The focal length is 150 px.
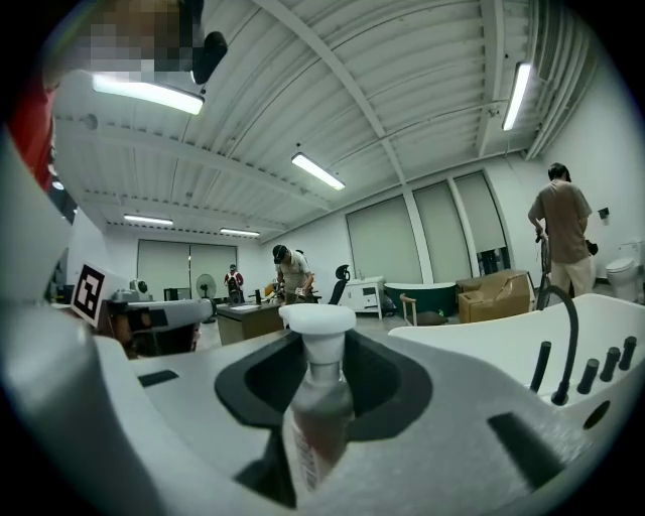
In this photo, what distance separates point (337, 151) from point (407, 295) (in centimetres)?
262.4

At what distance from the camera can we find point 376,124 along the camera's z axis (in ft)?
4.984

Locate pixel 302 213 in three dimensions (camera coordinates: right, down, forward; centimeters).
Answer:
(-60.4, -124.3, 443.0)

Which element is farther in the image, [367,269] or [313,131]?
[367,269]

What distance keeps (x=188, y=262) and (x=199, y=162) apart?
13.897 ft

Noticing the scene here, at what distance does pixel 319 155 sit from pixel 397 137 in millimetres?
1264

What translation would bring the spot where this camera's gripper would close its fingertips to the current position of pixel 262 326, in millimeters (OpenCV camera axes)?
(-587, 649, 1250)

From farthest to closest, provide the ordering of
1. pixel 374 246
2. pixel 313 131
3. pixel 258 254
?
pixel 258 254
pixel 374 246
pixel 313 131

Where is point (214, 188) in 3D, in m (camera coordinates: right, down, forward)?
(-2.170, -1.311, 2.514)

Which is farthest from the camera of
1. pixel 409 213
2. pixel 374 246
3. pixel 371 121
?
pixel 374 246

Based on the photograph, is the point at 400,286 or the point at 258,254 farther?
the point at 258,254

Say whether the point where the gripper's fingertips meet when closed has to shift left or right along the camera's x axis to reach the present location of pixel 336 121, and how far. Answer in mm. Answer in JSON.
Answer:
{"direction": "right", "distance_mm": 176}

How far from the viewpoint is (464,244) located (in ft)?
7.580

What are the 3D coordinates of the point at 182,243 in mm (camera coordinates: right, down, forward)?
(-4836, -390, 4146)

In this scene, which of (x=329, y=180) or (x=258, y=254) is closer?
(x=329, y=180)

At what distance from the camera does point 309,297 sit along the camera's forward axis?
2043 mm

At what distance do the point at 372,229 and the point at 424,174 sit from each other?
167.4 cm

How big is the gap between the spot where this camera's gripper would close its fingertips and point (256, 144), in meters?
2.506

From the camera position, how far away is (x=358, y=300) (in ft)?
9.946

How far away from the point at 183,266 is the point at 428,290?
675.2 cm

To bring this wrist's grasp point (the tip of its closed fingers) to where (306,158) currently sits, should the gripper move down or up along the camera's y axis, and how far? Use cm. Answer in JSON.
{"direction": "up", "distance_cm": 134.6}

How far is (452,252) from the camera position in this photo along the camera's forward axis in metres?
2.463

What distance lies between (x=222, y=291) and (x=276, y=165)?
15.907ft

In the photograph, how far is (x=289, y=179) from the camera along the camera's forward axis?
2751 millimetres

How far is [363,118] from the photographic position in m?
1.561

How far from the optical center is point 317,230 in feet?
14.657

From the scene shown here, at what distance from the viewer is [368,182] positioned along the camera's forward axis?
313.8cm
